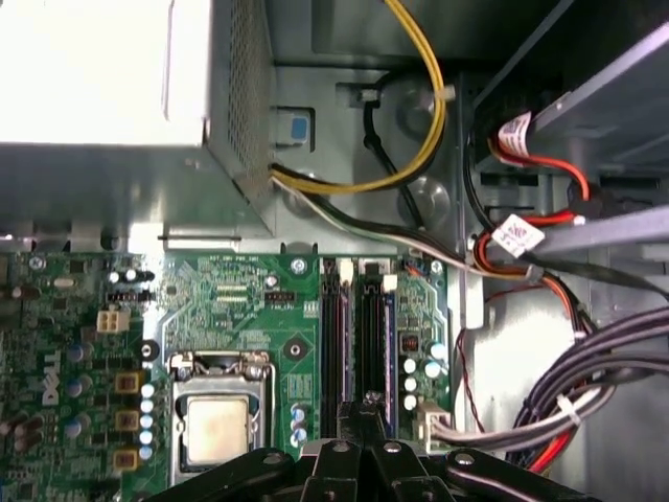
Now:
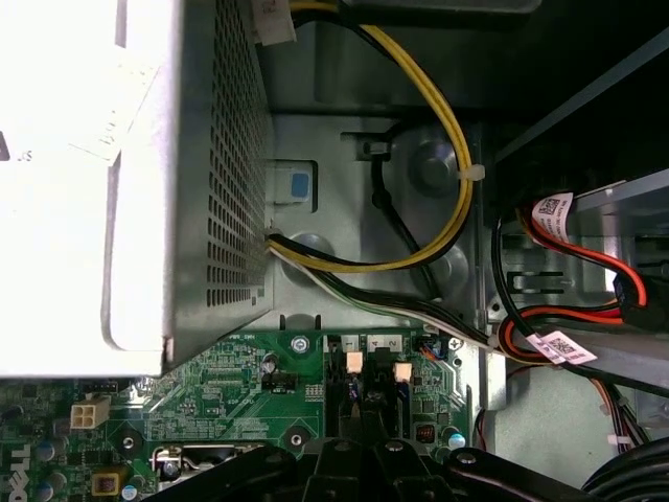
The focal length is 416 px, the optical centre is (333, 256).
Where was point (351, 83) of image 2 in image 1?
[344, 31]
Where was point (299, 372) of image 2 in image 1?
[298, 291]
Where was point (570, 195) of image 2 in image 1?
[529, 113]
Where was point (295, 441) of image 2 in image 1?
[294, 351]
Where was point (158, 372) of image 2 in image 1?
[199, 141]
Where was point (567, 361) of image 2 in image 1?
[524, 249]
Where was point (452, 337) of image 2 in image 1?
[434, 259]
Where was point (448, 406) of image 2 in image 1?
[431, 322]
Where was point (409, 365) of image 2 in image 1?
[395, 278]
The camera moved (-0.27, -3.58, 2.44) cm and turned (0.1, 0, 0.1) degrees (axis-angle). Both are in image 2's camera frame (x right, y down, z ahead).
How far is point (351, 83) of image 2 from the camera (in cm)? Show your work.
Match in image 1: (344, 31)
Lens distortion: small
Without the rotation = (344, 31) rotated by (-0.1, 0, -0.1) degrees = (344, 32)
Parallax in y = 32 - 83 = -51 px
Pixels from centre = 32 - 256 = -224 px
Depth = (focal length × move down - pixels from centre × move ahead) / parallax = (416 × (-3.58) - (-224) × 2.44) / (-51) = (-1489.28 - (-546.56)) / (-51) = -942.72 / (-51) = 18.5 cm
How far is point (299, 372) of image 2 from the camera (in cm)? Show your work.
Match in image 1: (298, 291)
Lens distortion: small
Without the rotation = (298, 291) rotated by (-0.1, 0, -0.1) degrees = (298, 292)
Parallax in y = 292 - 372 = -80 px
Pixels from centre = 292 - 256 = 36 px
Depth = (focal length × move down - pixels from centre × move ahead) / parallax = (416 × (-3.58) - 36 × 2.44) / (-80) = (-1489.28 - 87.84) / (-80) = -1577.12 / (-80) = 19.7 cm
